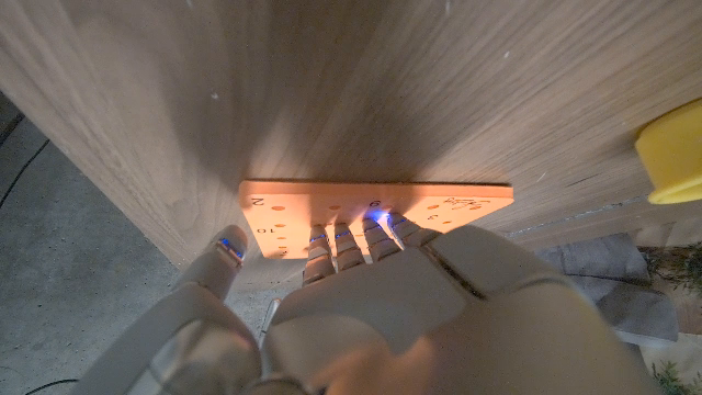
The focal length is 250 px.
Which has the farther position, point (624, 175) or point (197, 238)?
point (197, 238)

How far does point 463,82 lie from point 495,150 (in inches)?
2.46

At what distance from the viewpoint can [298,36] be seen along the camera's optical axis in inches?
2.92

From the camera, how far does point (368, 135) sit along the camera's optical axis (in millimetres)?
119

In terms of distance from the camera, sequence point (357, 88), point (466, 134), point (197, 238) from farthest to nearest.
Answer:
1. point (197, 238)
2. point (466, 134)
3. point (357, 88)

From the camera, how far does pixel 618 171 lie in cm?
17.8

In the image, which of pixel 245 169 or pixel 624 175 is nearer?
pixel 245 169

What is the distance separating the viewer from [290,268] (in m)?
0.450

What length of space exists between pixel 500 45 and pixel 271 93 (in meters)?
0.081

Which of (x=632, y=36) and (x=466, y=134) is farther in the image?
(x=466, y=134)

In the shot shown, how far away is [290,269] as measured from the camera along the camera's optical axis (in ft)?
1.514

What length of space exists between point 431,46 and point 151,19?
0.082 meters

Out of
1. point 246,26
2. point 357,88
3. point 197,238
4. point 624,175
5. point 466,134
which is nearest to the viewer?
point 246,26

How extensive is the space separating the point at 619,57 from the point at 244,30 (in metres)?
0.131

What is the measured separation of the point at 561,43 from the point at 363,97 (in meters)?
0.068

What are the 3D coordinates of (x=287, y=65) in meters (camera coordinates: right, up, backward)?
(-0.019, 0.042, -0.082)

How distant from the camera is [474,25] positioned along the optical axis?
0.075 meters

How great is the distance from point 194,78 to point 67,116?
0.058 meters

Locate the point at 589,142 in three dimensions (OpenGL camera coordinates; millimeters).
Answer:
(138, 32, -139)

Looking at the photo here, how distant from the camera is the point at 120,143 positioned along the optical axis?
11.1 centimetres

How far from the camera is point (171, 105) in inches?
3.71

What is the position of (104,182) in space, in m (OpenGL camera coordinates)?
(-0.138, 0.011, -0.141)

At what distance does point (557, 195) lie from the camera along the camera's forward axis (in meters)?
0.212
